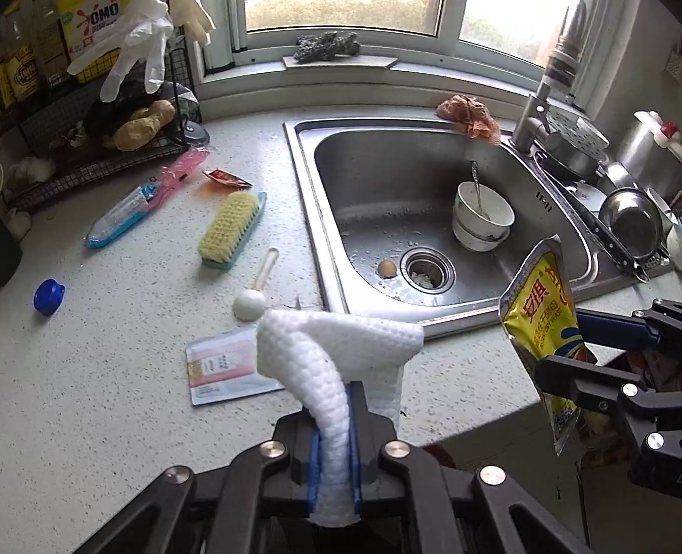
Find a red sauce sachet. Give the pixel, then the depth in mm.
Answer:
[225, 177], 363 mm

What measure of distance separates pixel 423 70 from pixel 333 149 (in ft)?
0.935

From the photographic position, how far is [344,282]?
0.298m

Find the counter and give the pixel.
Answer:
(73,411)

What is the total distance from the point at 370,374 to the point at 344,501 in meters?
0.049

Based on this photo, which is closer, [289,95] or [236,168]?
[236,168]

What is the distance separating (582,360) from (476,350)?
0.456 feet

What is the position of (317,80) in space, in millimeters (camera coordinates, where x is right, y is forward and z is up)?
(-40, 490, 365)

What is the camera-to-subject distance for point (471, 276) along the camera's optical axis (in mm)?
566

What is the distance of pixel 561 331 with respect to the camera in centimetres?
12.6

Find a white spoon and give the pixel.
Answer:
(254, 295)

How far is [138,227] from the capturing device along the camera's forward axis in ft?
1.063

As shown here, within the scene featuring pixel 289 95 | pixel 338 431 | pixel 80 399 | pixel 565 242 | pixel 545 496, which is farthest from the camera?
pixel 545 496

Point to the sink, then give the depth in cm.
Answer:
[318, 210], 34.5 cm

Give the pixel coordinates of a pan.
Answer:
(631, 219)

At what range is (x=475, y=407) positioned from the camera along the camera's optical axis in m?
0.229

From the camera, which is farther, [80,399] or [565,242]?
[565,242]

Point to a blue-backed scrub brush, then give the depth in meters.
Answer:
(231, 229), 0.290 meters

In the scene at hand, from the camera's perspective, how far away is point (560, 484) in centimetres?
76.3

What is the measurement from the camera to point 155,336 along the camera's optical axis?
247 mm

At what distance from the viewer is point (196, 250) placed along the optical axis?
306 mm

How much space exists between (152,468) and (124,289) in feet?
0.615

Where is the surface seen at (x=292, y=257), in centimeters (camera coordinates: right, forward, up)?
(-4.9, 30.7, 2.0)
